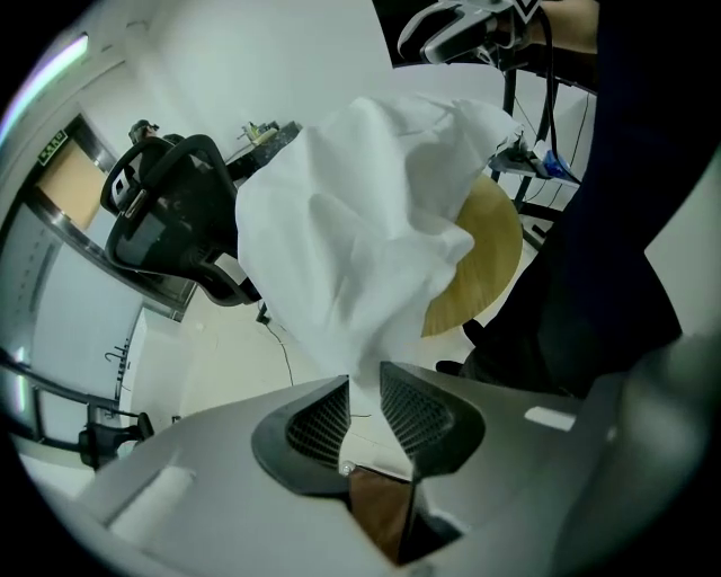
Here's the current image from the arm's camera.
What depth would a depth sensor at the camera report for the spot at x=234, y=369? (in centimeters) Number only.
108.0
Which one is more distant from the lens: the spot at x=450, y=308 or the spot at x=258, y=330?
spot at x=258, y=330
Can you measure the spot at x=234, y=369 to the spot at x=486, y=267? (in centimeters) Number only.
162.8
How far does the camera sit from the spot at x=491, y=239? (in centimeters) Number only.
26.5
How far off is the spot at x=450, y=308 from the spot at x=252, y=314? (in centimeters) Number only.
149.0
Is the camera more than 50 cm away from the spot at x=285, y=361? Yes or no?
Yes.
Roughly how far is the spot at x=285, y=361 from the spot at x=491, y=239 in the actual scene? (in centimeters) Number only.
122.4
What's the distance from my viewpoint to the spot at x=252, y=314? (in centimeters) Number only.
127.3
